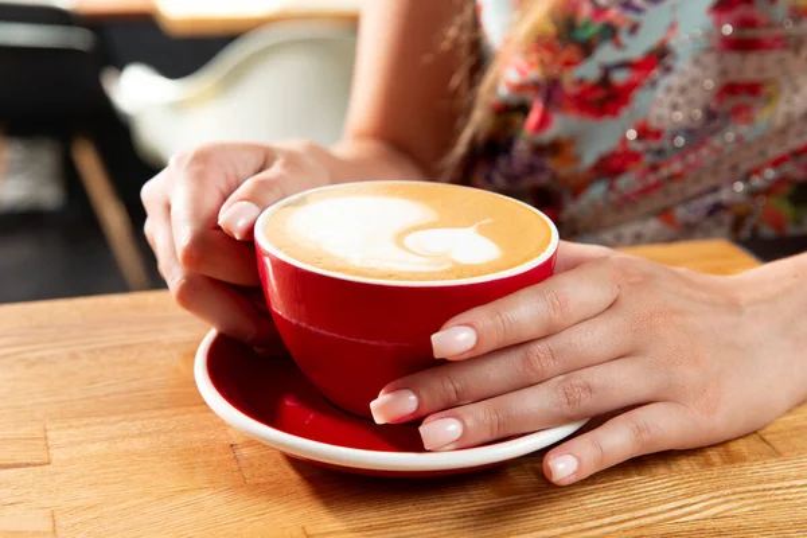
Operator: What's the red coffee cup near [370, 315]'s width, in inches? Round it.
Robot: 4 in
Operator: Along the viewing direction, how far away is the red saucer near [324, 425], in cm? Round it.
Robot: 53 cm
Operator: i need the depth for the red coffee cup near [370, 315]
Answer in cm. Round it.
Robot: 49 cm
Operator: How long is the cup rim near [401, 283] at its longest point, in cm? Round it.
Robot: 11 cm
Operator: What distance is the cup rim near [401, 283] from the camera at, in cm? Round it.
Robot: 48 cm
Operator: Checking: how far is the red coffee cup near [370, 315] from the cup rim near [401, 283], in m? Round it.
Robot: 0.02 m
